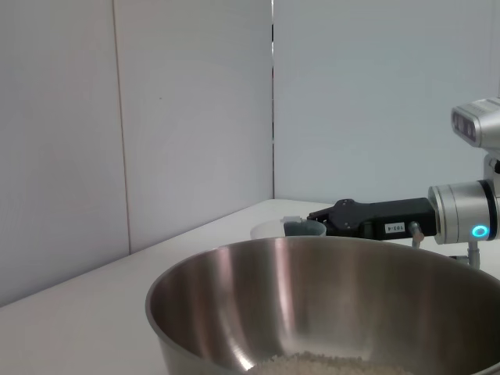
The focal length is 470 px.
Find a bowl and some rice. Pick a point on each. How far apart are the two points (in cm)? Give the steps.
Bowl: at (242, 304), depth ≈ 37.7 cm
Rice: at (306, 363), depth ≈ 36.9 cm
Gap in the image plane ≈ 6.6 cm
Depth gap = 37.7 - 36.9 = 0.8 cm
Straight-line distance = sqrt(gap in the image plane^2 + depth gap^2) = sqrt(6.6^2 + 0.8^2) = 6.6 cm
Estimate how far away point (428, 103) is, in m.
0.789
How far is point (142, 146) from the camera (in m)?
0.646
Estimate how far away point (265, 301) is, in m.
0.388
